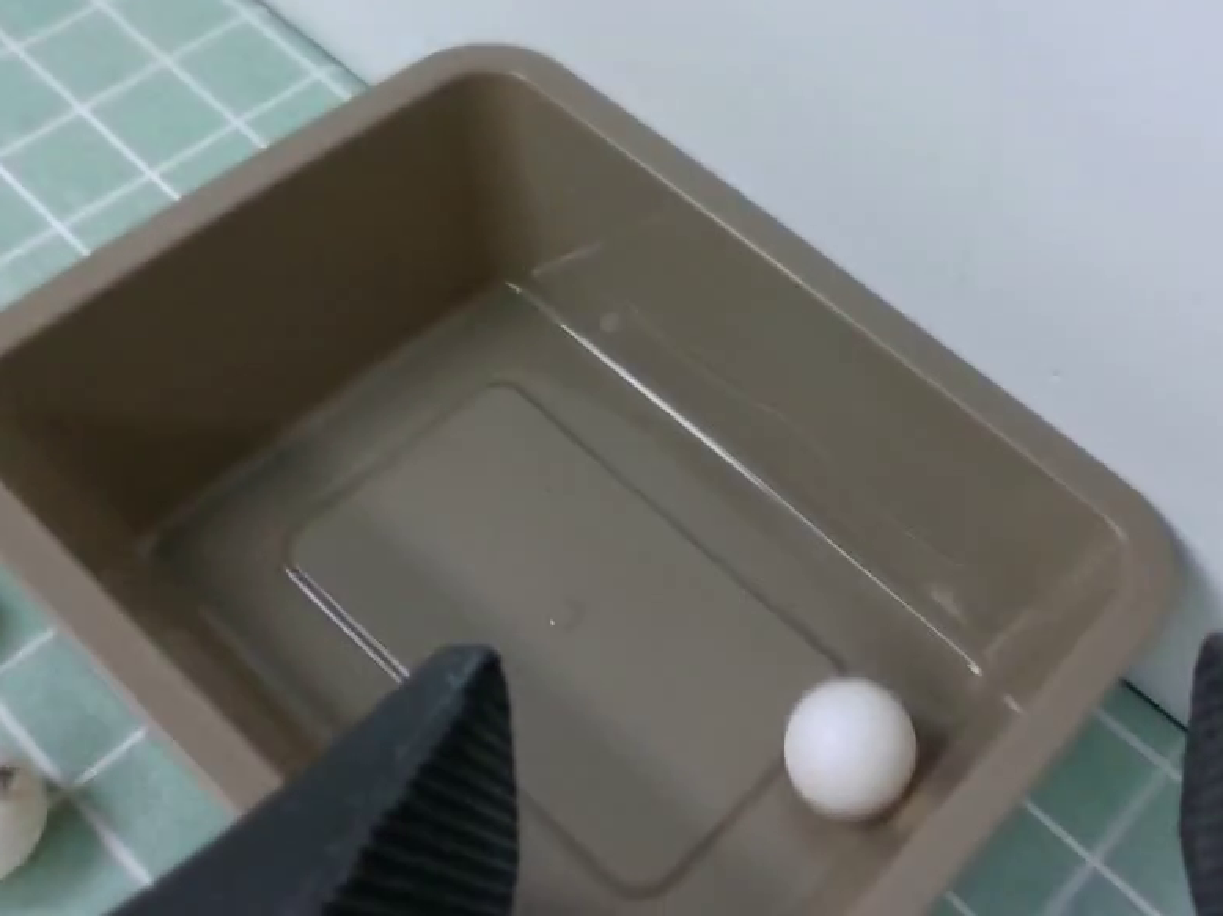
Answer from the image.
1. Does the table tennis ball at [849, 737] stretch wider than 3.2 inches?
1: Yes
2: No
2
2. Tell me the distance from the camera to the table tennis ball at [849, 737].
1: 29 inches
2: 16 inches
2
